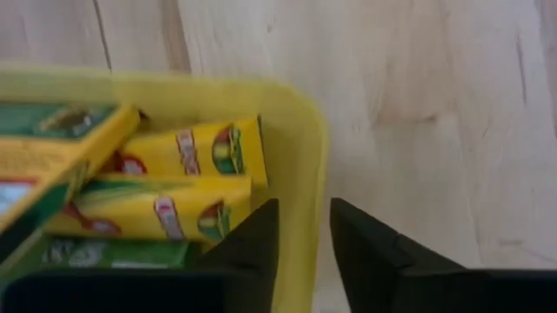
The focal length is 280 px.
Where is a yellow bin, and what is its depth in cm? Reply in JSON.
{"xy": [183, 99], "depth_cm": 14.1}
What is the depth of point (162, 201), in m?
0.117
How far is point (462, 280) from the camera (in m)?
0.041
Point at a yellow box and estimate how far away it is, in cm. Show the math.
Location: (128, 207)
Opposite edges: (147, 177), (147, 238)
Apparent size = 238 - 177 = 61 px
Actual size ~ 2.7 cm
Distance from the camera = focal length * actual size / apparent size = 280 * 2.7 / 61 = 12.4 cm
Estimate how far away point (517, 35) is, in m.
0.139
